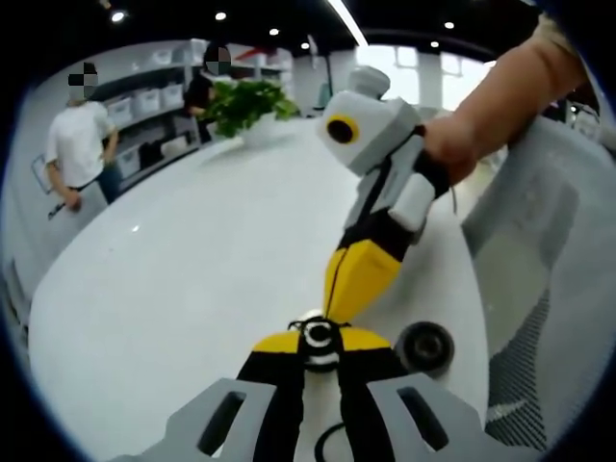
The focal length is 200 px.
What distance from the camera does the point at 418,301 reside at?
0.151 metres

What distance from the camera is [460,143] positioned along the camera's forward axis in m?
0.123

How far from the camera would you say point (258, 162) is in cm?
52.8

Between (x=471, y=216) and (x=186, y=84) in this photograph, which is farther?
(x=186, y=84)

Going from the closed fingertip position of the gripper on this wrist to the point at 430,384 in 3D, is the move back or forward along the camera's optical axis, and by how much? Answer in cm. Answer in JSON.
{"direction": "back", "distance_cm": 6.7}

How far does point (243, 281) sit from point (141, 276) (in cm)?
16.6

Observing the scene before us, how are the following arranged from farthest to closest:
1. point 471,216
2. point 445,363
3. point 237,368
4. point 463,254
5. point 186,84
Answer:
1. point 186,84
2. point 471,216
3. point 463,254
4. point 237,368
5. point 445,363

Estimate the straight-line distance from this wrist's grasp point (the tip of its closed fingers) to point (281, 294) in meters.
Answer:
0.068

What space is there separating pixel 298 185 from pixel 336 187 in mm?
69

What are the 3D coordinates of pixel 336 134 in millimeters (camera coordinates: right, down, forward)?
(17, -80, 146)

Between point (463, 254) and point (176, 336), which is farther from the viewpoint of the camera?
point (463, 254)

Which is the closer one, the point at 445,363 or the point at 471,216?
the point at 445,363

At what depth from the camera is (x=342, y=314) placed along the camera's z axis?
105 mm

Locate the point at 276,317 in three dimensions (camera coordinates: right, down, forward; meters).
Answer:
(-0.031, 0.065, 0.155)

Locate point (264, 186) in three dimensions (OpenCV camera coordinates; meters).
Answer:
(-0.097, -0.096, 0.374)

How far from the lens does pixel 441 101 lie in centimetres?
304.5

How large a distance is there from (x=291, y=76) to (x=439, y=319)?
4557 millimetres

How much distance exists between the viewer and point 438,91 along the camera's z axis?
2.943 m

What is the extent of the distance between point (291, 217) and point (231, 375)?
205 millimetres

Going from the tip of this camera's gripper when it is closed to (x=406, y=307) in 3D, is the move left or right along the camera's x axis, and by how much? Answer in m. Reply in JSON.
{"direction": "right", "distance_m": 0.071}

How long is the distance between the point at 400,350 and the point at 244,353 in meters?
0.110

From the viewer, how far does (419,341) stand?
106 mm

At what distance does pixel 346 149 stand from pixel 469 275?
0.555 ft

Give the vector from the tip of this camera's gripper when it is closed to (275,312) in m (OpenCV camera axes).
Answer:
(-0.036, 0.004, 0.044)

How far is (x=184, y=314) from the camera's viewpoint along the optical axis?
0.158m

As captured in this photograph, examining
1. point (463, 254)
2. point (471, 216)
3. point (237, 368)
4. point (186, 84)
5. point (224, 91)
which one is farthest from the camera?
point (186, 84)

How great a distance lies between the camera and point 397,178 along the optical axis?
0.115m
